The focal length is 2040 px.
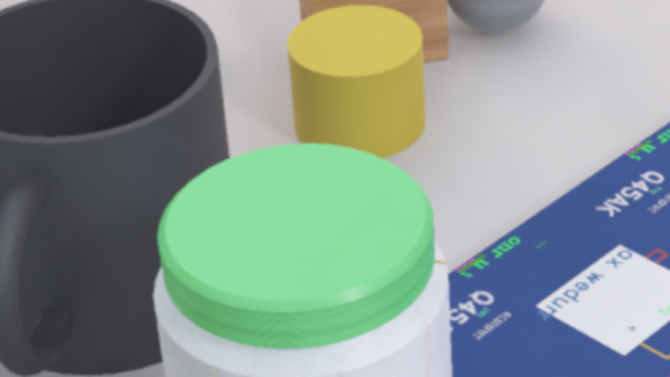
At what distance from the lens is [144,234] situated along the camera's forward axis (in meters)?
0.586

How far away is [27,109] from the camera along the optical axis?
642mm

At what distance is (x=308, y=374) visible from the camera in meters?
0.485

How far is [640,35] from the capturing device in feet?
2.449

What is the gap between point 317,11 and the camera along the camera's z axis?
717 millimetres

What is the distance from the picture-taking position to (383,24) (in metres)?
0.698
